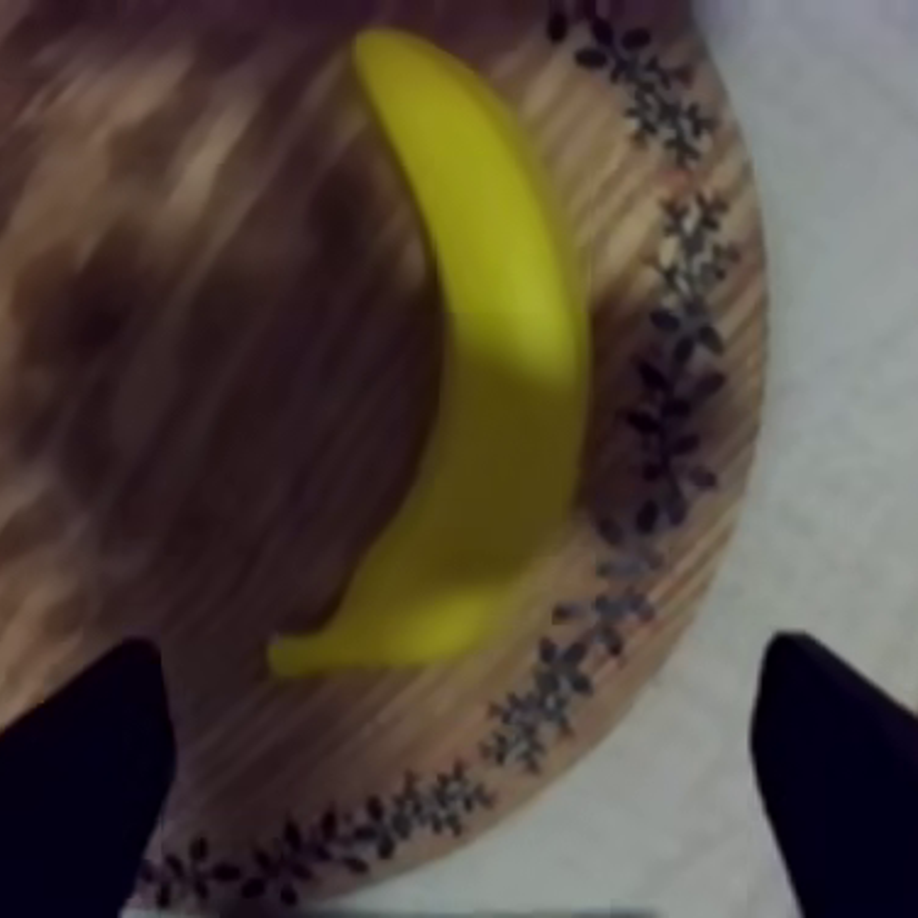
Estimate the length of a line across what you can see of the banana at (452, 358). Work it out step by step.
Physical size ≈ 12.7 cm
Edges: (409, 666), (490, 88)
Apparent size = sqrt((490 - 409)^2 + (666 - 88)^2) = 584 px
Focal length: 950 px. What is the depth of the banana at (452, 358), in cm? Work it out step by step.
Distance from the camera = focal length * physical size / apparent size = 950 * 12.7 / 584 = 20.7 cm
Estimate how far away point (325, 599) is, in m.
0.225
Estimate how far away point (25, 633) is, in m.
0.216
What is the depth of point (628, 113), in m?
0.201
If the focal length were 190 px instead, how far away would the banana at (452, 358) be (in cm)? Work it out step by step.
Distance from the camera = focal length * physical size / apparent size = 190 * 12.7 / 584 = 4.1 cm
